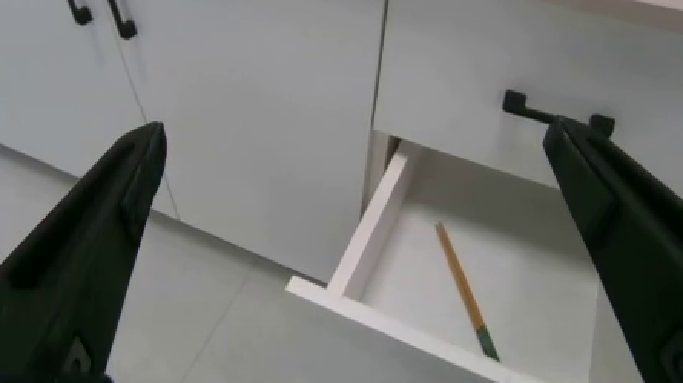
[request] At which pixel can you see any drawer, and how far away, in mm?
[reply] 349,253, 555mm
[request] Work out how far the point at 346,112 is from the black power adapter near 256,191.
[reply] not in frame
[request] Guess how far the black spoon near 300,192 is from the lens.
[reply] not visible
